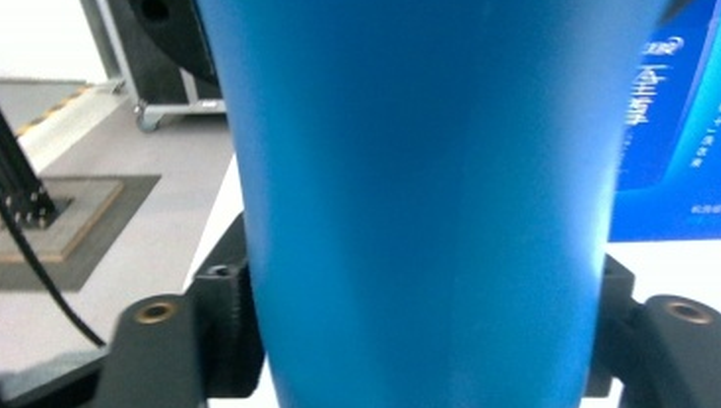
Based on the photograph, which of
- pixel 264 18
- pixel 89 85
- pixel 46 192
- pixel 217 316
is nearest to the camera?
pixel 264 18

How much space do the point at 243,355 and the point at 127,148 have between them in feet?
6.903

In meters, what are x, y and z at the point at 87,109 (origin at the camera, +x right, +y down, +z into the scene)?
(-1.479, -0.513, 2.278)

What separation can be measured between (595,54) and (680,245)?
0.314 m

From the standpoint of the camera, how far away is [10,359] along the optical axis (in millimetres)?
1038

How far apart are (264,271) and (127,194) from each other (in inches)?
69.34

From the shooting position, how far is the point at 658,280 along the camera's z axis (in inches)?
10.41

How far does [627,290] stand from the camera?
0.256 feet

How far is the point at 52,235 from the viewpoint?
1.377 m

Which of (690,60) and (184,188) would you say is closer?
(690,60)

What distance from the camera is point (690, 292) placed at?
10.10 inches

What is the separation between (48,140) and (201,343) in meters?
2.380

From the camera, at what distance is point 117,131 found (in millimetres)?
2048

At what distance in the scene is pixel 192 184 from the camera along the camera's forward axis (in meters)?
1.644

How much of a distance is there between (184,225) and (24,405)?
148.0 cm

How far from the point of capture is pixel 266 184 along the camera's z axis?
2.18 inches

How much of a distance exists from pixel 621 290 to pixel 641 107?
7.81 inches

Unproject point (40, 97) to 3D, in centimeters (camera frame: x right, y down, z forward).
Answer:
(-186.3, -61.9, 243.7)

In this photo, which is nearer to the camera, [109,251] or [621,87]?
[621,87]

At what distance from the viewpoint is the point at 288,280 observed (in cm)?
6.0

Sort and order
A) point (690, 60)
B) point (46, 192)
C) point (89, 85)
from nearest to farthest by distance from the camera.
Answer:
point (690, 60)
point (46, 192)
point (89, 85)

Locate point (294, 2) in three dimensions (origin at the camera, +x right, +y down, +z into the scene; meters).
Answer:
(-0.006, -0.019, 0.041)

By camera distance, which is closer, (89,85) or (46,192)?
(46,192)
